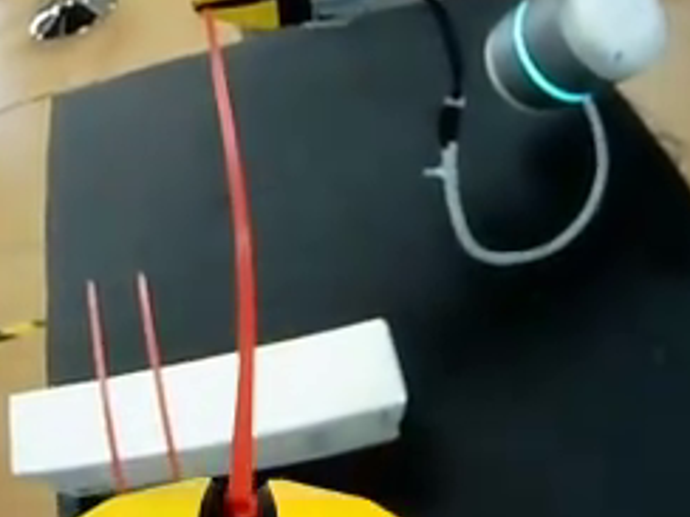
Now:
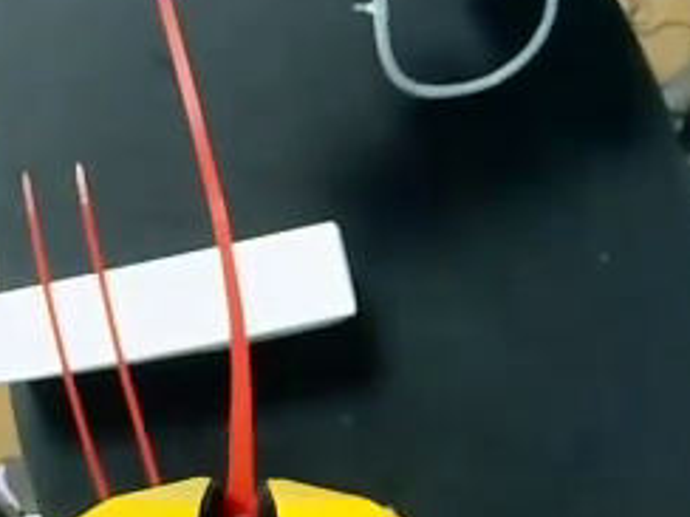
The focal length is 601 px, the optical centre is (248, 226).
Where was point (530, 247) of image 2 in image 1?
[584, 353]
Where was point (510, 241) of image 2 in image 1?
[564, 349]
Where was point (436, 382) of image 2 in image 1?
[499, 493]
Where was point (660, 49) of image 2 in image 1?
out of view
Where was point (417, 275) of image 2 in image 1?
[473, 389]
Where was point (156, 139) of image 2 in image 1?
[218, 273]
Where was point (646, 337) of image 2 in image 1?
out of view
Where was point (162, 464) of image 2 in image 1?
out of view
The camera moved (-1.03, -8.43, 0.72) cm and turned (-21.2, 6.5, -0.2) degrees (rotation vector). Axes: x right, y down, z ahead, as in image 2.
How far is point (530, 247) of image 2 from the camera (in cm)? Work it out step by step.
Match in image 1: (584, 353)
Lens distortion: too large to triangulate
Estimated depth: about 48.5 cm
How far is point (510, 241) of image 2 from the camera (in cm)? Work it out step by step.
Match in image 1: (564, 349)
Lens distortion: too large to triangulate
Estimated depth: about 48.7 cm
